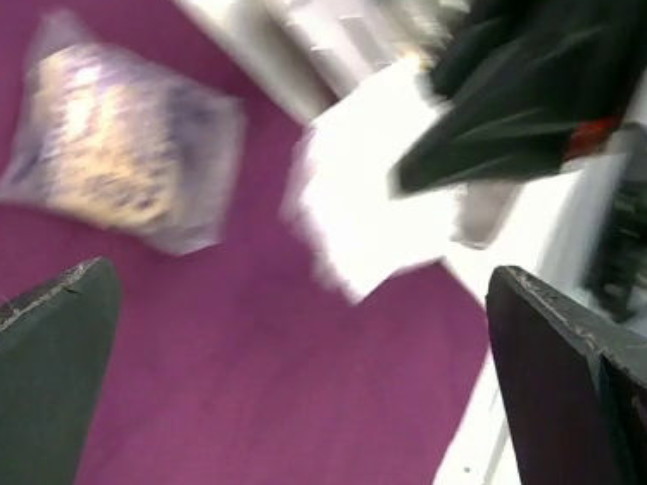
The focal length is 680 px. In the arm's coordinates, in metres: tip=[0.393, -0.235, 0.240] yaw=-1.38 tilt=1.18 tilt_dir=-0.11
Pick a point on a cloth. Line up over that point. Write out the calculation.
Cloth: at (276, 420)
Where the gripper would land: (45, 311)
Offset right in the image ≈ 0.135 m
Offset up in the image ≈ -0.058 m
Image right, in the arm's axes = (cos(yaw), sin(yaw)) = (cos(-1.38), sin(-1.38)) = (0.190, -0.982)
Image up, in the arm's axes = (-sin(yaw), cos(yaw)) = (0.982, 0.190)
Move = offset right · image right + offset up · image up = 0.135 · (0.190, -0.982) + (-0.058) · (0.982, 0.190) = (-0.031, -0.144) m
Target = tip + move = (0.393, -0.235) + (-0.031, -0.144) = (0.362, -0.379) m
Length of the move = √((-0.031)² + (-0.144)²) = 0.147 m
Lined up before the move (within 0.02 m)? 0.147 ≥ 0.02, so no
